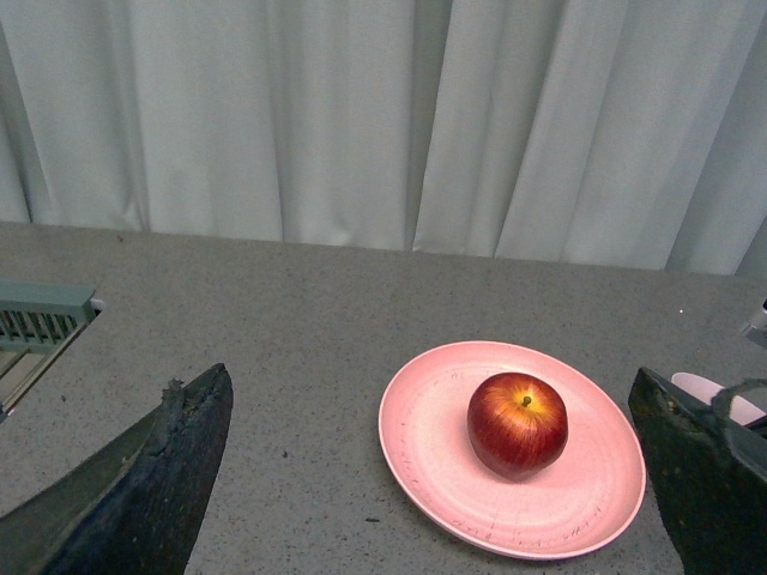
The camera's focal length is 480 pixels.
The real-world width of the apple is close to 8 cm.
